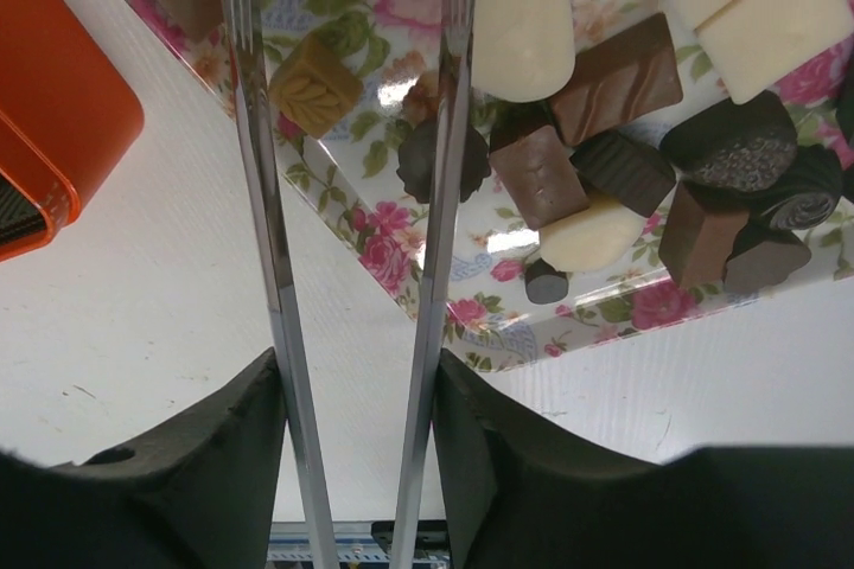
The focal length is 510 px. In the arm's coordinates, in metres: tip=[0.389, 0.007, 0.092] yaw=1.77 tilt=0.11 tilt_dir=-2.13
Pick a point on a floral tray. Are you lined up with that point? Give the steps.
Floral tray: at (370, 225)
Spot straight below the gripper: (375, 206)
Gap right in the image ~ -0.001 m
Gap up in the image ~ -0.007 m
Image right, in the arm's axes = (cos(yaw), sin(yaw)) = (cos(1.77), sin(1.77)) = (-0.198, 0.980)
Image up, in the arm's axes = (-sin(yaw), cos(yaw)) = (-0.980, -0.198)
Move = gap right * image right + gap up * image up = -0.001 * (-0.198, 0.980) + (-0.007) * (-0.980, -0.198) = (0.007, 0.000) m
Target = tip + move = (0.389, 0.007) + (0.007, 0.000) = (0.396, 0.007) m
Length of the move = sqrt(0.007**2 + 0.000**2) = 0.007 m
Lined up (within 0.02 m)? 0.007 < 0.02, so yes
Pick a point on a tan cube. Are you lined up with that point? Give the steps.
Tan cube: at (314, 83)
Spot straight below the gripper: (375, 206)
Gap right in the image ~ -0.018 m
Gap up in the image ~ 0.055 m
Image right, in the arm's axes = (cos(yaw), sin(yaw)) = (cos(1.77), sin(1.77)) = (-0.198, 0.980)
Image up, in the arm's axes = (-sin(yaw), cos(yaw)) = (-0.980, -0.198)
Move = gap right * image right + gap up * image up = -0.018 * (-0.198, 0.980) + 0.055 * (-0.980, -0.198) = (-0.050, -0.029) m
Target = tip + move = (0.389, 0.007) + (-0.050, -0.029) = (0.339, -0.022) m
Length of the move = sqrt((-0.050)**2 + (-0.029)**2) = 0.058 m
Lined up (within 0.02 m)? 0.058 >= 0.02, so no
